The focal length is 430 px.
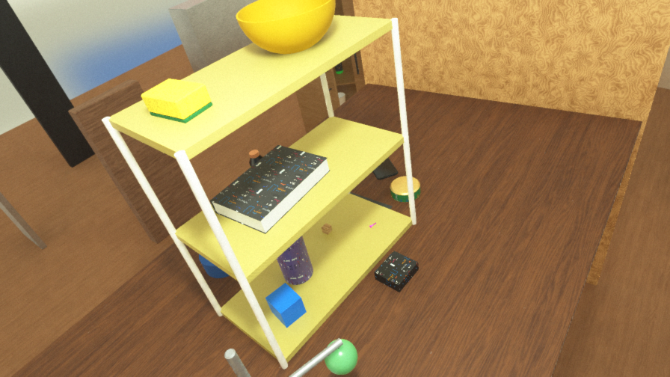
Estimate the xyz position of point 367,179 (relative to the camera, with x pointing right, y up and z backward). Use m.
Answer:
(0.101, 0.027, -1.317)

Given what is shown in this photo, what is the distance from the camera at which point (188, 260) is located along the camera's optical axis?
890 mm

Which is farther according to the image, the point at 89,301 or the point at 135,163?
the point at 89,301

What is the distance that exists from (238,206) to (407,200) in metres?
0.541

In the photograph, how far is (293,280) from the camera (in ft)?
3.291

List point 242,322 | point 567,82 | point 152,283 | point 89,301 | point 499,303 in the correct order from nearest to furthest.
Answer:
point 499,303
point 242,322
point 152,283
point 567,82
point 89,301

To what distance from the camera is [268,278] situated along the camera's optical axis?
3.457 feet

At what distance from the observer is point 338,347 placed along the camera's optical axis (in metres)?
0.689

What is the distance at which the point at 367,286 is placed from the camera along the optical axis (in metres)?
1.000

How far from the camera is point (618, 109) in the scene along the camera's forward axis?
4.298 ft

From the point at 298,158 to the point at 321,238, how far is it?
29.8 centimetres

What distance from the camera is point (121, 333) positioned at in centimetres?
102.5

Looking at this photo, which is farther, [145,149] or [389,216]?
[145,149]

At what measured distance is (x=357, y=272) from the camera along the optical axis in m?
1.016

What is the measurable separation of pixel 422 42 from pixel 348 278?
0.987 metres

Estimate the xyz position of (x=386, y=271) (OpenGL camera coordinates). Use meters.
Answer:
(0.119, -0.194, -0.987)

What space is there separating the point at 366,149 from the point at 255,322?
460 mm
